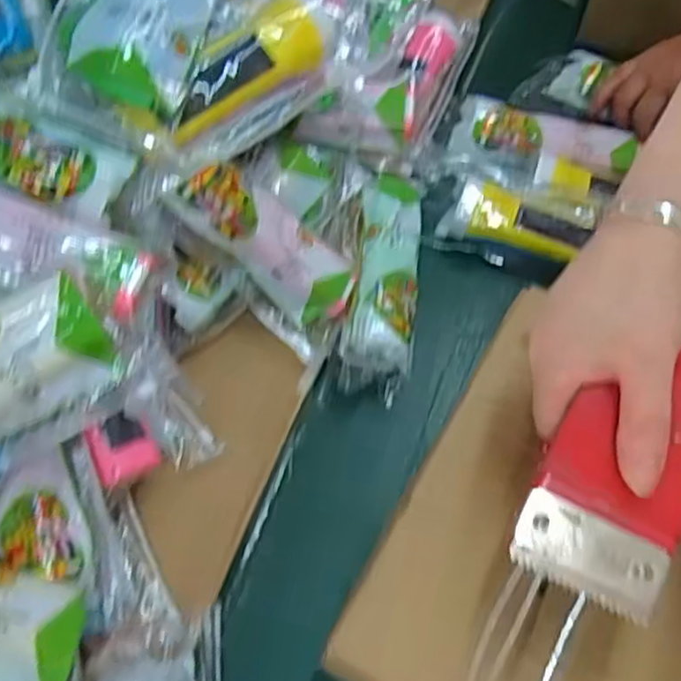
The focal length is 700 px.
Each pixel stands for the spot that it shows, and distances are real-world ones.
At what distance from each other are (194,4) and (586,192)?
0.355 meters

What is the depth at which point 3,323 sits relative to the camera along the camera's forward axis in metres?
0.359

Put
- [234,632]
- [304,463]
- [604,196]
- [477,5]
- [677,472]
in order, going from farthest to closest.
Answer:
[477,5]
[604,196]
[304,463]
[234,632]
[677,472]

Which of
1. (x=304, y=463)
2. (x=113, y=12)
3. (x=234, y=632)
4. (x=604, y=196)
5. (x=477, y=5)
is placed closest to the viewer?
(x=113, y=12)

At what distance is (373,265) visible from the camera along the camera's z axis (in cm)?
54.0

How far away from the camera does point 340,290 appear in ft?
1.765

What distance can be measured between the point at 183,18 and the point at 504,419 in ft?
1.033

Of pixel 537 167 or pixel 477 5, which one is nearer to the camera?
pixel 537 167

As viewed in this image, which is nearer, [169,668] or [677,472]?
[677,472]

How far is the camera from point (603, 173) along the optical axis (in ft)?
2.028

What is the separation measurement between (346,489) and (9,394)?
0.250 metres

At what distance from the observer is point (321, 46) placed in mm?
489

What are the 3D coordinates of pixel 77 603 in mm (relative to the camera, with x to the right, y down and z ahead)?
(-146, 146, 381)

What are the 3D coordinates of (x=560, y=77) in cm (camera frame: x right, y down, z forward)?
(20.8, -24.9, 66.7)

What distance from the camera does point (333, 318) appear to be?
55.3 cm

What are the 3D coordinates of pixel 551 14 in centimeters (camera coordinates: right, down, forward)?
(23.4, -36.1, 78.4)

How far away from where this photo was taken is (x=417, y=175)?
0.596 m

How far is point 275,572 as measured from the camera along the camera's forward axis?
48.8cm

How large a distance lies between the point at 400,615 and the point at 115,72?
34.4 centimetres

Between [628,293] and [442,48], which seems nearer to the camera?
[628,293]

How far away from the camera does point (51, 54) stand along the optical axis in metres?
0.407

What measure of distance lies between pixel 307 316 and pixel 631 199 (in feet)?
0.916

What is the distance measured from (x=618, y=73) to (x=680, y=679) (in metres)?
0.515
